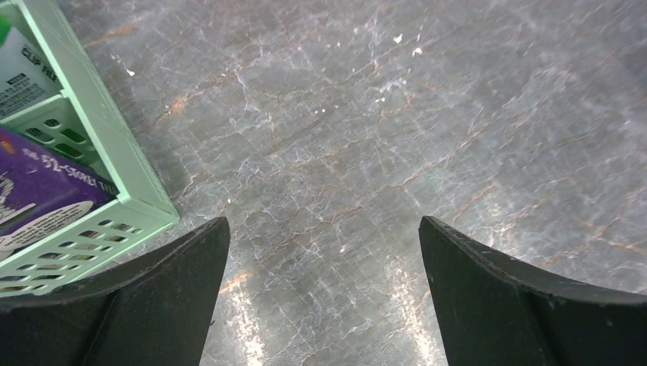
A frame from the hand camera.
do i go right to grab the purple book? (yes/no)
no

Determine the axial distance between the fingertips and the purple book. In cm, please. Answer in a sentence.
The approach depth from the fingertips to the purple book is about 2.4cm.

